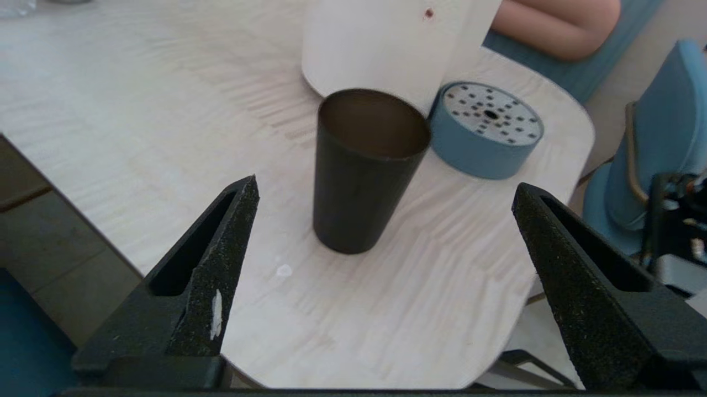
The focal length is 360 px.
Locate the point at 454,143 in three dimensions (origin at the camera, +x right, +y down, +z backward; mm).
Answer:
(110, -68, -406)

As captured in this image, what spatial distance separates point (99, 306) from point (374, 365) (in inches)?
44.96

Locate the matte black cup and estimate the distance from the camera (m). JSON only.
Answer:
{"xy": [362, 171], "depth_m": 0.239}

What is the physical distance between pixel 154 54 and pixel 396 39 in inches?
13.32

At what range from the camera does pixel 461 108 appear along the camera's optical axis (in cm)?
41.8

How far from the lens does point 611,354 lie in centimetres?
7.9

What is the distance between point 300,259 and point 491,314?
0.167 m

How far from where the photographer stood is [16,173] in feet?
3.662

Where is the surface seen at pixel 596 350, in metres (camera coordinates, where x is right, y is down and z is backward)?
(0.056, 0.034, -0.083)

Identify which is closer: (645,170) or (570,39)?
(645,170)

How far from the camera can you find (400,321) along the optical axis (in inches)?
11.18

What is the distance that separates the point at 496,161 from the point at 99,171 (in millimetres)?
401

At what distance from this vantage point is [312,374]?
0.802 ft

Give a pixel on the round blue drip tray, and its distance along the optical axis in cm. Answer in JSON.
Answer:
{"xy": [486, 129], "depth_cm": 39.7}

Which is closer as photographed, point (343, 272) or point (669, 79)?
point (343, 272)

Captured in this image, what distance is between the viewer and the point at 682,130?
0.700m

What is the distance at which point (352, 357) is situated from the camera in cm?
25.8

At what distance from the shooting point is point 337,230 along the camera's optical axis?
11.65 inches
